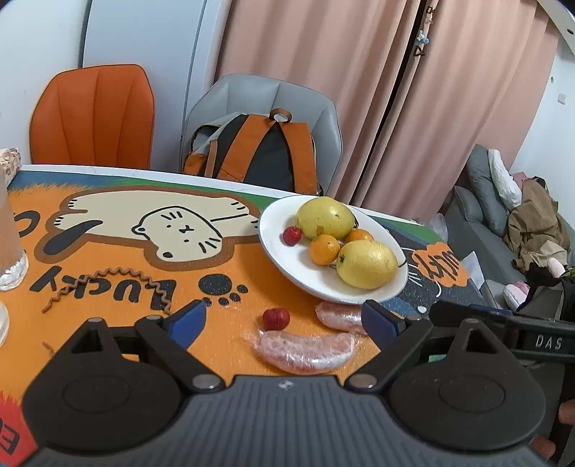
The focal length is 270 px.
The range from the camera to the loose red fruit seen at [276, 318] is 0.246 m.
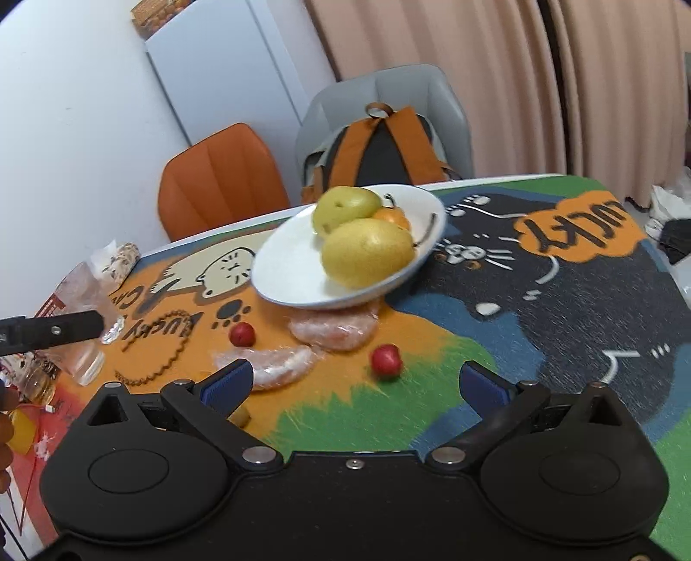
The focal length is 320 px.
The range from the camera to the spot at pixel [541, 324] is 0.209 m.
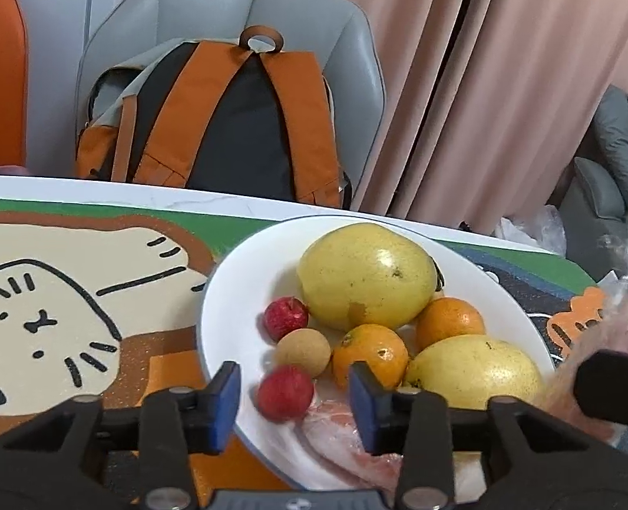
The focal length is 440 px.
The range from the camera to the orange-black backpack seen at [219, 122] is 0.538 m.
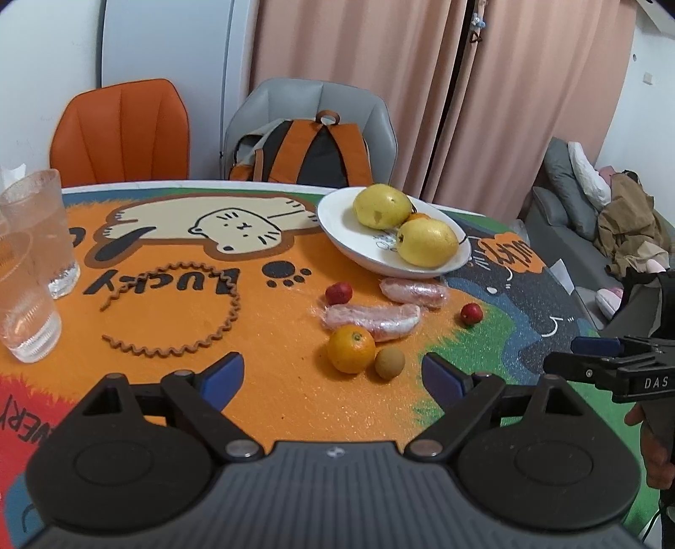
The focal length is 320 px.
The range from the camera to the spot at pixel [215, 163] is 1.016 m.
